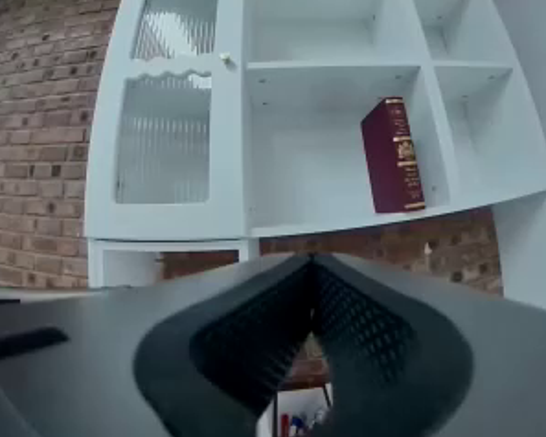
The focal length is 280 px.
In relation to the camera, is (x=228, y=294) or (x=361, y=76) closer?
(x=228, y=294)

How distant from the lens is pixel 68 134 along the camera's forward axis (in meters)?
0.82

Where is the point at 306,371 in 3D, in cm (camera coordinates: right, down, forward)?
(7.9, 43.0, 78.3)

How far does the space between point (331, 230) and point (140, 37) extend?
557 mm

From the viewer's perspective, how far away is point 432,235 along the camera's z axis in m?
0.77

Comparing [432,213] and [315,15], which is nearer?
[432,213]

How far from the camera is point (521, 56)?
0.64m

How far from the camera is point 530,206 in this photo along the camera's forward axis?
0.55 meters

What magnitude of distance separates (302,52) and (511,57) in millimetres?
601

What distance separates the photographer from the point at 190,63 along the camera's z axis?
1.567 ft

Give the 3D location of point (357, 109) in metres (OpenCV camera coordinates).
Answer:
(0.237, -0.301, 0.714)

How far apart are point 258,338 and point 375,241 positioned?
2.470 feet

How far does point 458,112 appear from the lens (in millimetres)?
692

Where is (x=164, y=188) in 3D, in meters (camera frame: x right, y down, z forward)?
(-0.196, -0.047, 0.504)

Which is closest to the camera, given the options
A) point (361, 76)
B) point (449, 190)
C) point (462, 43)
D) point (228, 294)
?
point (228, 294)

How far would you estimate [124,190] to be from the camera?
50.0cm

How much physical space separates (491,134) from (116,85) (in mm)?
945

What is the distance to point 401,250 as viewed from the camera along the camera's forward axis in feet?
2.55

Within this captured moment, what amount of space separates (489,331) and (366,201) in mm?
697

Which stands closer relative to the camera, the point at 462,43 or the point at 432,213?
the point at 432,213

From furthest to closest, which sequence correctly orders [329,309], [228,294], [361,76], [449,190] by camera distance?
[361,76] > [449,190] > [329,309] > [228,294]

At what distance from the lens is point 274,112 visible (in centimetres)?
72.5

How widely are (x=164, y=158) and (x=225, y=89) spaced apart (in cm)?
17.1
